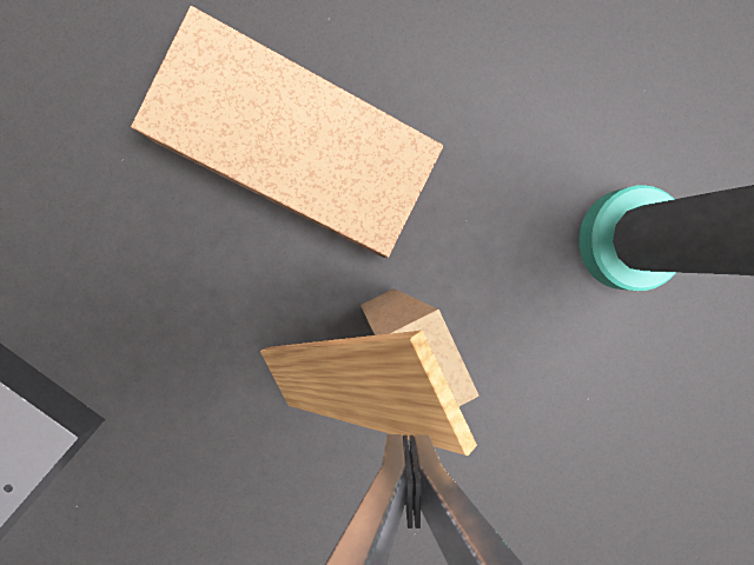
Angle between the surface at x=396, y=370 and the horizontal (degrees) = 60
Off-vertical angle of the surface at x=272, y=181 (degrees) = 90
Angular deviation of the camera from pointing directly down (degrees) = 6
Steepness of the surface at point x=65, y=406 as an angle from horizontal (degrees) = 90
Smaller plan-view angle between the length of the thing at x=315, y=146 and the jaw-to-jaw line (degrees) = 26
